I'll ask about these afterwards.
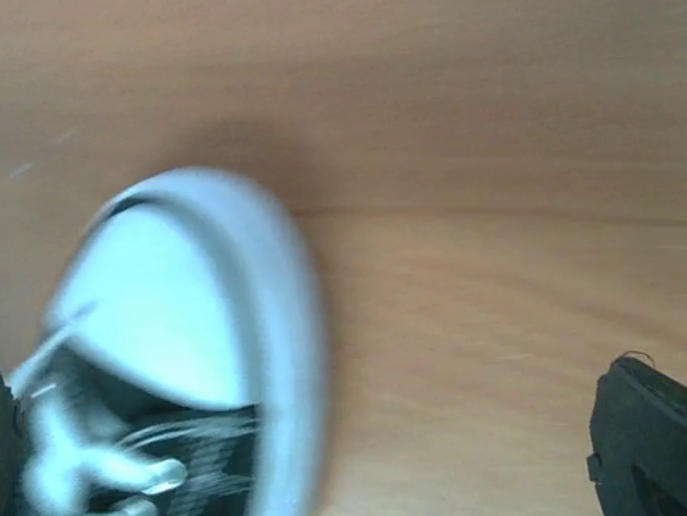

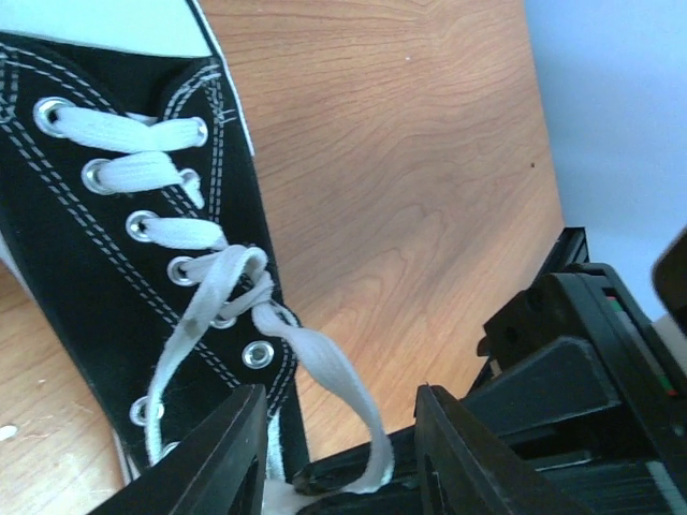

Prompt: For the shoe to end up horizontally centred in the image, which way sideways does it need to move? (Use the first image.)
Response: Right

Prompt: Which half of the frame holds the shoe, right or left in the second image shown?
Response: Left

